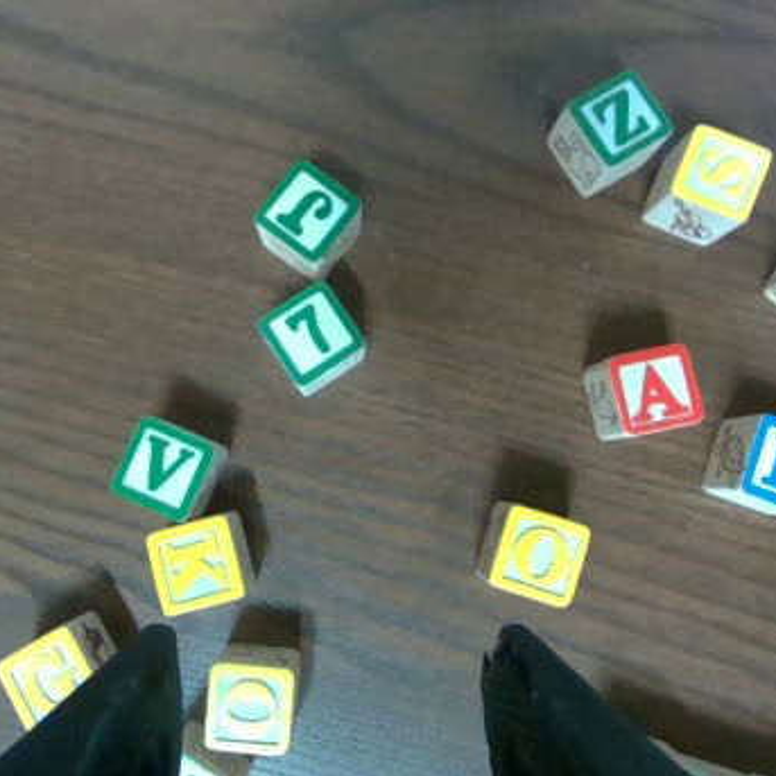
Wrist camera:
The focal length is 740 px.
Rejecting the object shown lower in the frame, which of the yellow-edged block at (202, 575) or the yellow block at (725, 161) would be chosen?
the yellow block
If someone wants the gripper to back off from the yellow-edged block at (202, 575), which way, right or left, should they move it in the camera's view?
right
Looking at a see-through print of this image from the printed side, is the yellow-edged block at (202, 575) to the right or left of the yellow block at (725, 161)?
left
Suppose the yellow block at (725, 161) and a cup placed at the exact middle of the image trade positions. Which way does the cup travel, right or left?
right
